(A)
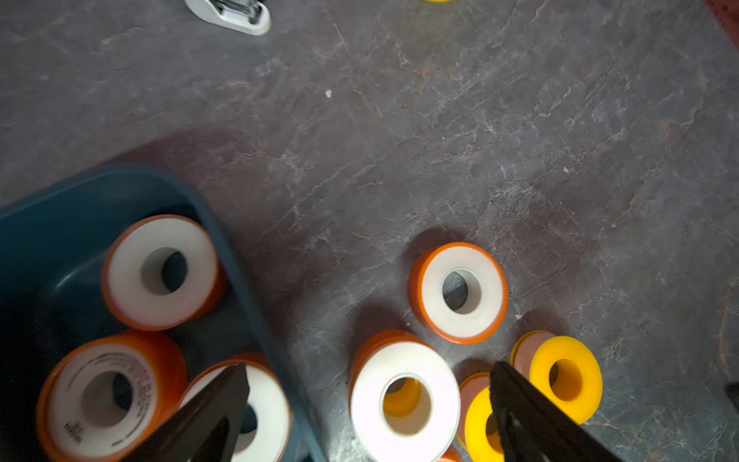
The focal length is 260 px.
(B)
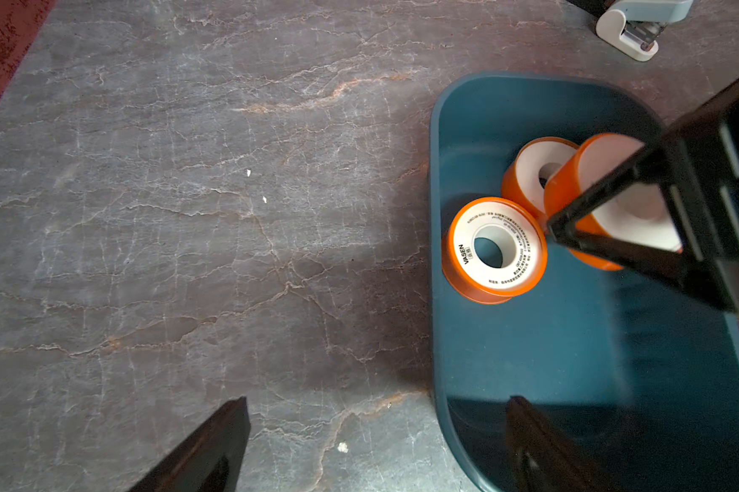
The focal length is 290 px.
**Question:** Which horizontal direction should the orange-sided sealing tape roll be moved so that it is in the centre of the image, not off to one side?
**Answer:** left

